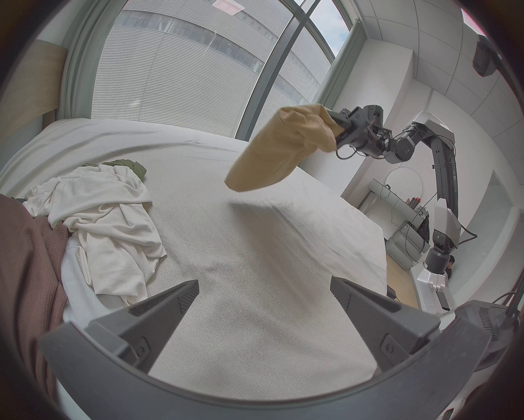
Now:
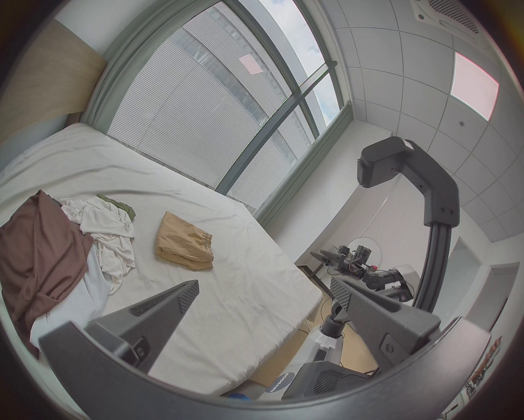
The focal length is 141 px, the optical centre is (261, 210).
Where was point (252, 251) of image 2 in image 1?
[309, 191]
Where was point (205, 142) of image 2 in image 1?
[209, 84]
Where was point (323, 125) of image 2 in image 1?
[336, 46]
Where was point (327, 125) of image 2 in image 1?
[340, 46]
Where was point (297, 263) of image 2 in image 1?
hidden
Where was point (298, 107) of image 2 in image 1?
[305, 27]
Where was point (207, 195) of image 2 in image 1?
[229, 141]
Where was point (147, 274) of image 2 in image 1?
[195, 258]
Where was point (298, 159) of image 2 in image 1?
[319, 86]
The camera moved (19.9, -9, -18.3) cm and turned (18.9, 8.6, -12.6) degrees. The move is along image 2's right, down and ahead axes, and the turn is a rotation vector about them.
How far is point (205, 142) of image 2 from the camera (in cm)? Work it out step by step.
Match in image 1: (209, 84)
Lens distortion: too large to triangulate
Estimated depth ≈ 130.7 cm
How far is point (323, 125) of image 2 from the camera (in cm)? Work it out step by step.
Match in image 1: (336, 46)
Lens distortion: too large to triangulate
Estimated depth ≈ 210.5 cm
